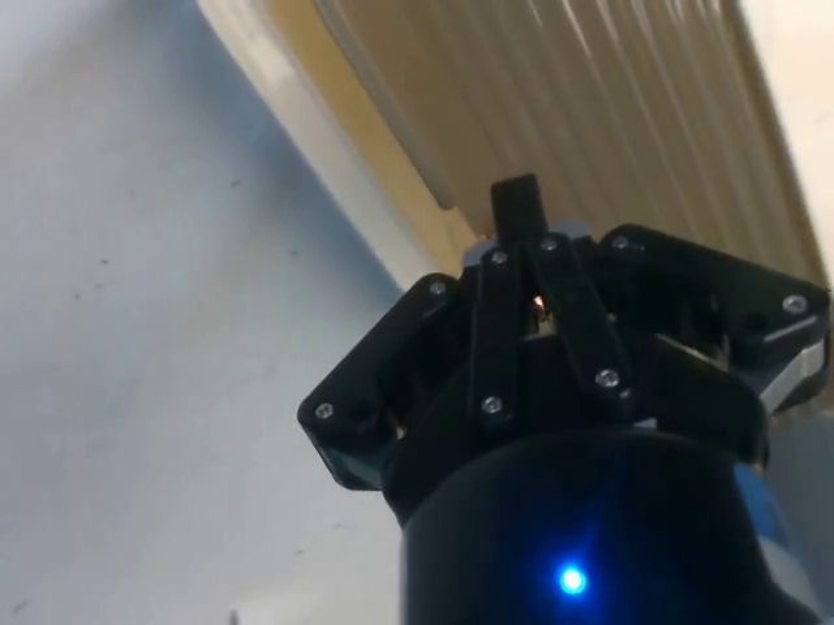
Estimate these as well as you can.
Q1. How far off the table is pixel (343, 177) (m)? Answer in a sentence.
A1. It's 0.136 m up.

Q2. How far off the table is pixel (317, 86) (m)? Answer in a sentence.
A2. It's 0.139 m up.

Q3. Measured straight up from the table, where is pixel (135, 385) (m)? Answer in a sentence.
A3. Its height is 0.000 m.

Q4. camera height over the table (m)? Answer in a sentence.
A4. The camera is at 0.460 m.

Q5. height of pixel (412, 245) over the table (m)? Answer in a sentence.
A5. It's 0.137 m up.

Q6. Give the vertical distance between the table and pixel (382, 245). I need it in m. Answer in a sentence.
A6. Its height is 0.137 m.

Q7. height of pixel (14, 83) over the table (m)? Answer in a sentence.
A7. It's 0.000 m up.

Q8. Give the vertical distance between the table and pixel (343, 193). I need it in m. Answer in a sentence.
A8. It's 0.136 m up.

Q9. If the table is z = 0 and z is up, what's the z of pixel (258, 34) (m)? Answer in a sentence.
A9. It's 0.136 m up.

